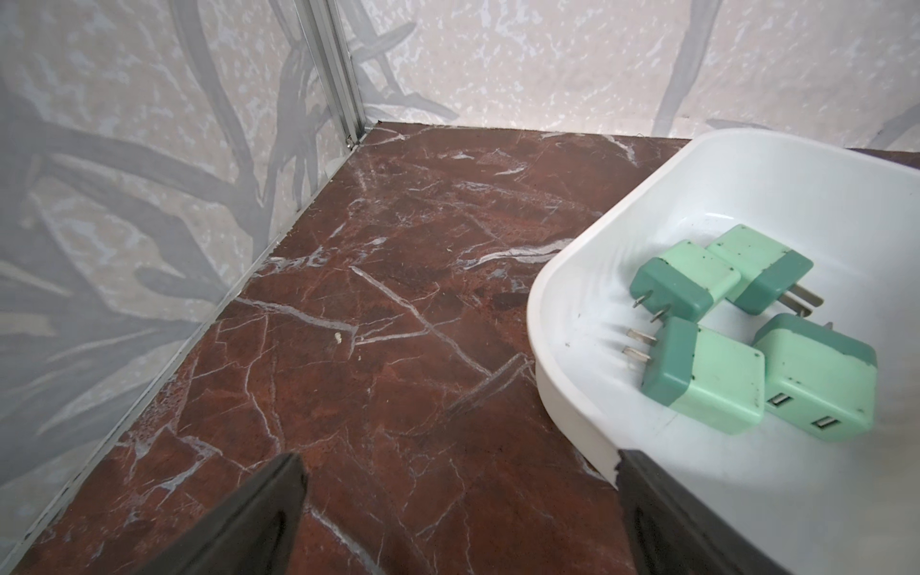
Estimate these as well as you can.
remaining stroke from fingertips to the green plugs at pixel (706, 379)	0.057 metres
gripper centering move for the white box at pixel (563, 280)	right 0.056 metres, then up 0.014 metres
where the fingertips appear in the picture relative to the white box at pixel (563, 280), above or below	below
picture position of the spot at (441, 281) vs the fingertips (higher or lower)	higher
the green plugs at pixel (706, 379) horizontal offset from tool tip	right 0.119 metres
